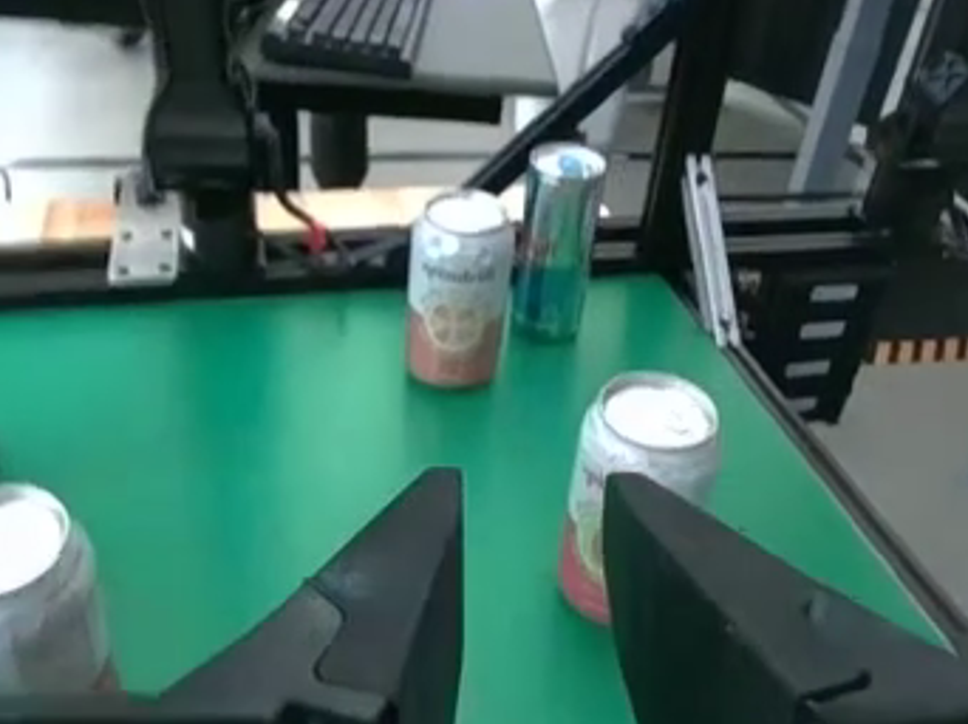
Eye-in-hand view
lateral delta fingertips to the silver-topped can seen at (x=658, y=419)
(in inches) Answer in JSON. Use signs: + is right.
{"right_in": 3.2}

